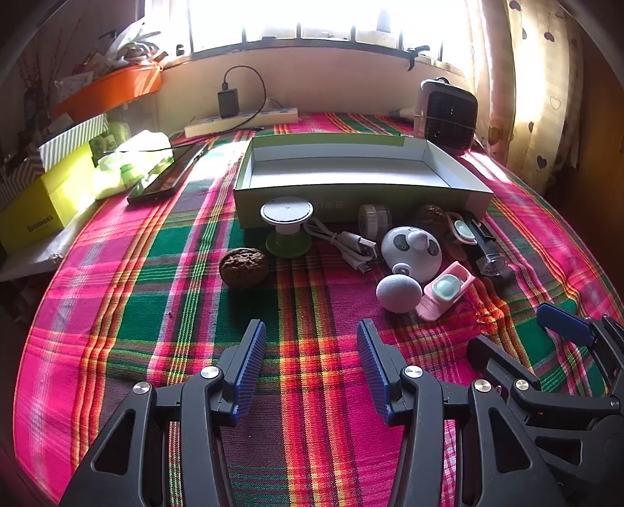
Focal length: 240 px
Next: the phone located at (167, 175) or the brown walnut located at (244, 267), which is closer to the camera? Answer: The brown walnut sits closer.
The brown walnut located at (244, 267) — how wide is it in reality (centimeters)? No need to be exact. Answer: 3 cm or so.
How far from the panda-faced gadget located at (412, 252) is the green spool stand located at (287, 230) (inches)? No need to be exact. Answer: The distance is about 3 in.
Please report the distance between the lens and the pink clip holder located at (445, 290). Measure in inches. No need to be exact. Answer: The pink clip holder located at (445, 290) sits about 5 in away.
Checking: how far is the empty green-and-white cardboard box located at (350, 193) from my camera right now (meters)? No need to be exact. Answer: The camera is 0.17 m from the empty green-and-white cardboard box located at (350, 193).
